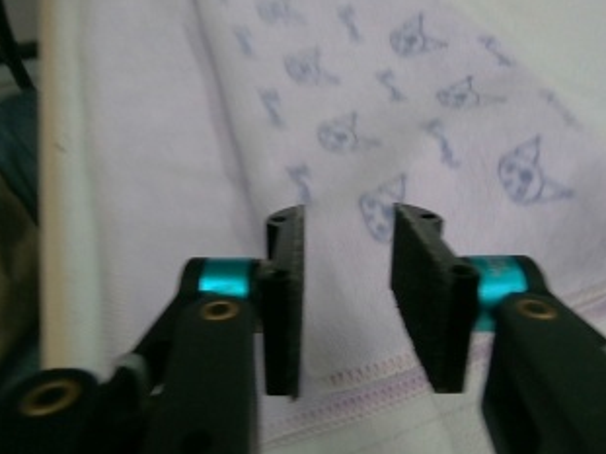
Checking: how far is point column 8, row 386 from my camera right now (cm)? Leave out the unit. 24
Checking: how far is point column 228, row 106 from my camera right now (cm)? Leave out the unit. 23
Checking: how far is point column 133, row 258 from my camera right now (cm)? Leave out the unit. 18
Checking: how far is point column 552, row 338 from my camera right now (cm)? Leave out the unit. 6
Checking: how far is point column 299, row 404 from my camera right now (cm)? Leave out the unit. 14
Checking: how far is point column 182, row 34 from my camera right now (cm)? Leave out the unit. 27
